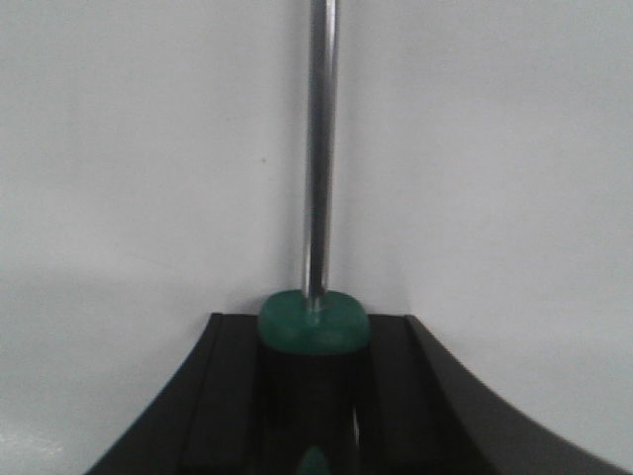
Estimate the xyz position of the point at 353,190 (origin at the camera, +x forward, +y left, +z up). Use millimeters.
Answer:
(117, -9, 7)

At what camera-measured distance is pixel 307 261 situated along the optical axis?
109 mm

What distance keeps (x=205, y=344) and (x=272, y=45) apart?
66 millimetres

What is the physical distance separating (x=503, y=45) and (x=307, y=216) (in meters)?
0.057

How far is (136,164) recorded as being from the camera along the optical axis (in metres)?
0.116

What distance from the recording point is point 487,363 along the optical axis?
0.421ft

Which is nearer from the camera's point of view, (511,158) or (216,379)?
(216,379)

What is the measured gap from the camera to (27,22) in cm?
10.8

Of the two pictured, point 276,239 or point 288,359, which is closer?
point 288,359

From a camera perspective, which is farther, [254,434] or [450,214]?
[450,214]

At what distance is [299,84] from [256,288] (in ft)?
0.167

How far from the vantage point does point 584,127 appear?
0.112 meters

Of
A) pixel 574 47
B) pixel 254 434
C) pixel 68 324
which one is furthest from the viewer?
pixel 68 324

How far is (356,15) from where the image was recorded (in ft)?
0.350

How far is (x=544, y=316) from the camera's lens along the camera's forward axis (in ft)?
0.409

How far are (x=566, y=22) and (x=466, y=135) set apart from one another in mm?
31

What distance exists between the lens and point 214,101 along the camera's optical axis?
0.367ft

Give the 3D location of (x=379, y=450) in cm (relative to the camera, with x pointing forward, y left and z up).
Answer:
(7.9, -1.0, -3.7)

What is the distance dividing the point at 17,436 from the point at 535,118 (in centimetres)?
15.9

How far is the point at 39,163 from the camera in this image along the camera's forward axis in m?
0.116

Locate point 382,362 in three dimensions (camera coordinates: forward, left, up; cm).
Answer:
(9.8, -1.3, -2.8)

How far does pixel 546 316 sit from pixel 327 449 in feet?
0.211

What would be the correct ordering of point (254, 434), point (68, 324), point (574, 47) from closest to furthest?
point (254, 434)
point (574, 47)
point (68, 324)
